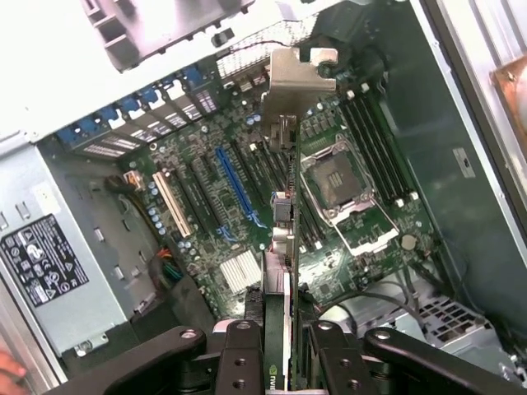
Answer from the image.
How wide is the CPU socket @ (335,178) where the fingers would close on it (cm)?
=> 7.9
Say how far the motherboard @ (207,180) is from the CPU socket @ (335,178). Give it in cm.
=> 16.1
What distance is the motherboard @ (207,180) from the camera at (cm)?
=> 40.8
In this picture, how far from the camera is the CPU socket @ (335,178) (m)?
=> 0.410
